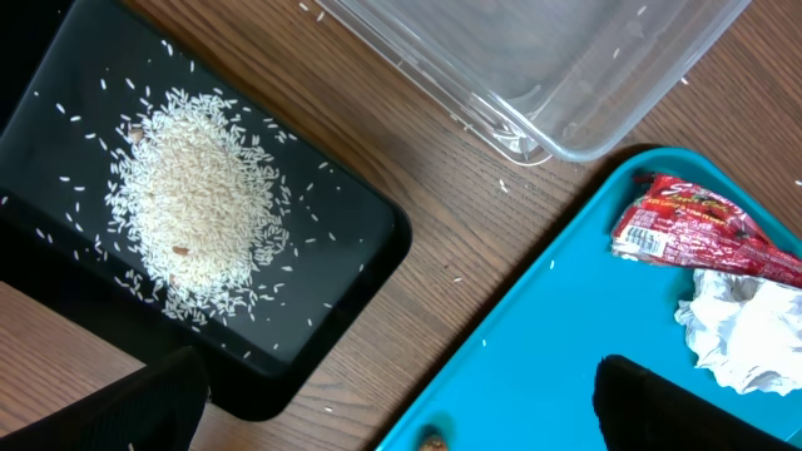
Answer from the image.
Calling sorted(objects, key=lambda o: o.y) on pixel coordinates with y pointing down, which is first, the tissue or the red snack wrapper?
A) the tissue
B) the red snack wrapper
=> B
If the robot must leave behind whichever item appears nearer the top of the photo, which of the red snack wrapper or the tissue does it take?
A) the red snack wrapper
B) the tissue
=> B
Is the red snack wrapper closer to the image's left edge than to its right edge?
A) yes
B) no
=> B
